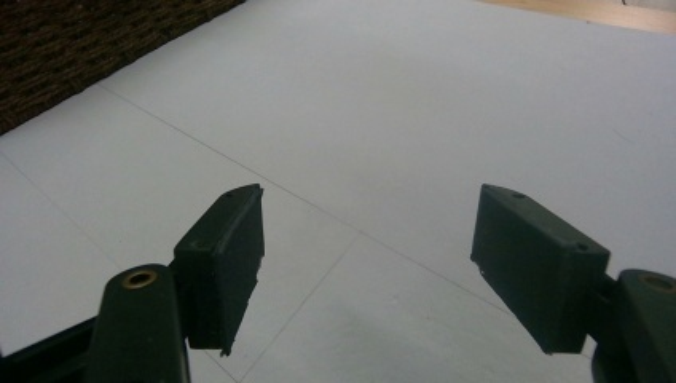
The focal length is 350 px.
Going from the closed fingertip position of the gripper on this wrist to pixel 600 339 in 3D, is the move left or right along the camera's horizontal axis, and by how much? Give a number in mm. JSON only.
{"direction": "right", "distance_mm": 42}

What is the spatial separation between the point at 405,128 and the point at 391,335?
0.141 metres

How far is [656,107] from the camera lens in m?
0.232

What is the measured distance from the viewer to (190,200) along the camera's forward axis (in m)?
0.217

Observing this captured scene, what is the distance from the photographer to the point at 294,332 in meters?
0.159

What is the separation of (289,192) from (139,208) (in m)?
0.095

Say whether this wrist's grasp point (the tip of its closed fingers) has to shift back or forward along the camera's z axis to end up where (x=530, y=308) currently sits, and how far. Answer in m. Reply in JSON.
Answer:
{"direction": "back", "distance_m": 0.034}

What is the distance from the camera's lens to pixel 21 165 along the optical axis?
0.824ft

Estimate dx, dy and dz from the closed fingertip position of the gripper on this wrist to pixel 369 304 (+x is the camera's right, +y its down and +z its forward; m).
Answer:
(0.006, 0.047, 0.053)

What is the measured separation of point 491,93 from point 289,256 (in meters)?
0.192

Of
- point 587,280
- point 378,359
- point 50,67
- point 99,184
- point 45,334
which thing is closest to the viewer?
point 587,280

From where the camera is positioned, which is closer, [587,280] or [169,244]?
[587,280]

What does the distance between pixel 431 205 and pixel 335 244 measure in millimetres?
60

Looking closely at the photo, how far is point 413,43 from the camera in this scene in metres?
0.312

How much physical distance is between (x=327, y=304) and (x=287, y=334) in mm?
23

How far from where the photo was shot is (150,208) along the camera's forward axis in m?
0.215

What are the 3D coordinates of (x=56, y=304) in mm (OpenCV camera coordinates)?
(-146, 59, 179)

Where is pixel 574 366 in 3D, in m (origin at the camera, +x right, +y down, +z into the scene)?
(0.097, 0.072, 0.140)

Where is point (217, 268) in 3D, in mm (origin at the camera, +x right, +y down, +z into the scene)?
(-23, 15, 68)

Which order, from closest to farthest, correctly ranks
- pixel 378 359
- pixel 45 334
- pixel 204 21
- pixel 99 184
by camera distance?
pixel 378 359
pixel 45 334
pixel 99 184
pixel 204 21

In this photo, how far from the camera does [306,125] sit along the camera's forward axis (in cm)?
25.2

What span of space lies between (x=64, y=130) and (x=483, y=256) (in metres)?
0.320

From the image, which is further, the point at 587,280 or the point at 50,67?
the point at 50,67

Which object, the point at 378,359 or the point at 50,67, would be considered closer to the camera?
the point at 378,359

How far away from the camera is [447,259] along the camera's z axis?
17.6cm

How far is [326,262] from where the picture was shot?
0.595 feet

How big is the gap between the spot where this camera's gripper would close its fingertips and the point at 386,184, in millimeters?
102
